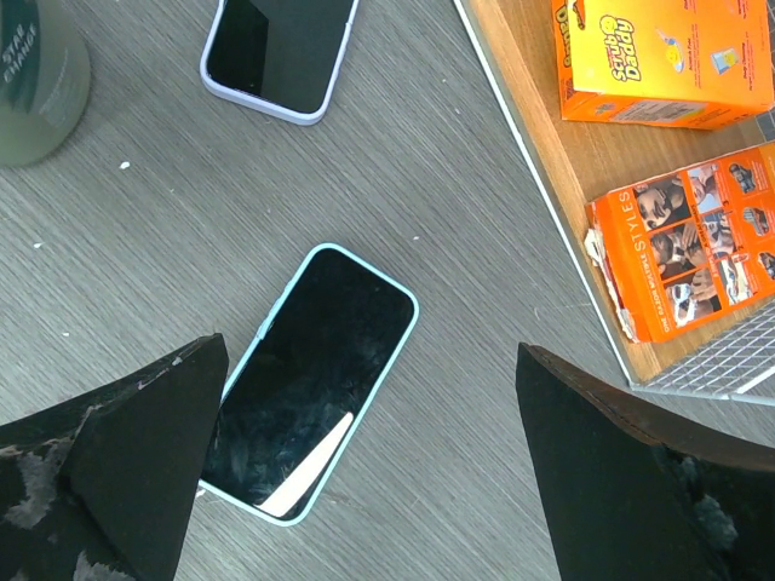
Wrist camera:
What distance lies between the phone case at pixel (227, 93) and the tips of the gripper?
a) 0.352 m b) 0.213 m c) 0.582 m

b

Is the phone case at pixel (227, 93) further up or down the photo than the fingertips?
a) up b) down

a

